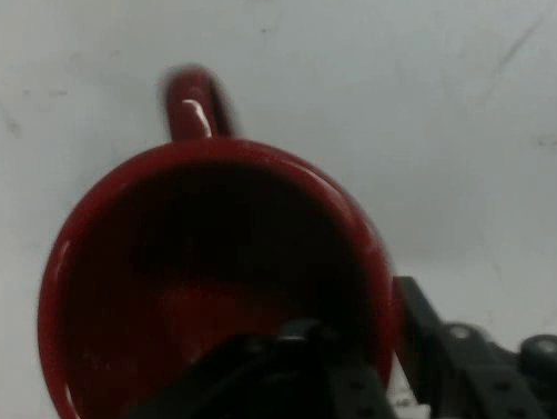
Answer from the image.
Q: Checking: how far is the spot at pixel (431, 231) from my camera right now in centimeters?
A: ~24.1 cm
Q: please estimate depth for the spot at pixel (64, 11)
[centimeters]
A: ~26.8 cm
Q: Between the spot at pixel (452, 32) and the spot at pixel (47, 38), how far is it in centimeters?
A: ~15.8 cm
